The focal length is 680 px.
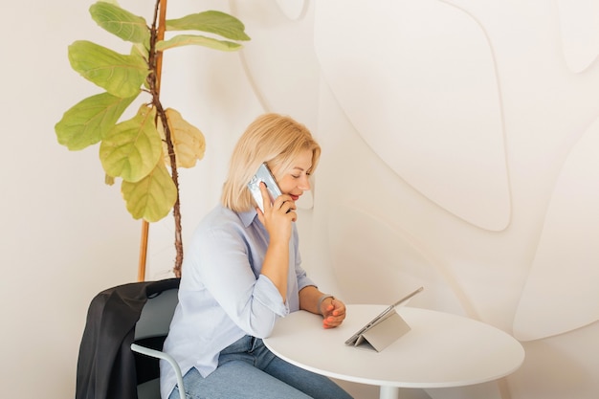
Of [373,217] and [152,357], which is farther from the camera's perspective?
[373,217]

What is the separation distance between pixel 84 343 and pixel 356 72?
131 cm

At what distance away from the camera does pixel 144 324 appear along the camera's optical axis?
6.64 ft

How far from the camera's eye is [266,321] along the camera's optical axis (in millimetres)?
1800

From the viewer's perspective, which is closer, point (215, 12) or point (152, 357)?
point (152, 357)

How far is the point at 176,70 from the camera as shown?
10.2 feet

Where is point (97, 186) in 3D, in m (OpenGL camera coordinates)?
(-0.85, 0.06, -2.86)

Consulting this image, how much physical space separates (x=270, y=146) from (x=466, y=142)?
2.29 feet

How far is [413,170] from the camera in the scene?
7.80ft

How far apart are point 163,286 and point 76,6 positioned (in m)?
1.29

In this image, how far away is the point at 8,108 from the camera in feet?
8.28

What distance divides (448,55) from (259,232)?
0.86 meters

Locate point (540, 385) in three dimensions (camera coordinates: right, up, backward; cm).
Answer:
(78, -60, -221)

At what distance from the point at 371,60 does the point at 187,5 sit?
104 centimetres

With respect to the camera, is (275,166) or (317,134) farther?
(317,134)

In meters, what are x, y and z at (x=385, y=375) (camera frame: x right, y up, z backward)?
(0.20, -0.42, -1.63)

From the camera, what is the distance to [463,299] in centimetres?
233

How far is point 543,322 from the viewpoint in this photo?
2.15m

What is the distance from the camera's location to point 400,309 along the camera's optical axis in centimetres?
220

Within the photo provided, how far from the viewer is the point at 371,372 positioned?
1639 millimetres

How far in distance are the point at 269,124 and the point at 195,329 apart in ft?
2.04
